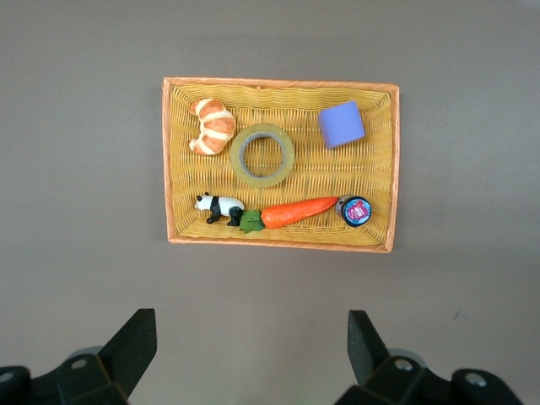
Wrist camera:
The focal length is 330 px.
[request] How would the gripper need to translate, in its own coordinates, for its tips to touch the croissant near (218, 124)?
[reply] 83 mm to the left / 166 mm up / 405 mm forward.
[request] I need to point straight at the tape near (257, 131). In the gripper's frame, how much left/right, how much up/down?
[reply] 16 mm to the left / 156 mm up.
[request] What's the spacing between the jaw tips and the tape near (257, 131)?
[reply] 449 mm.
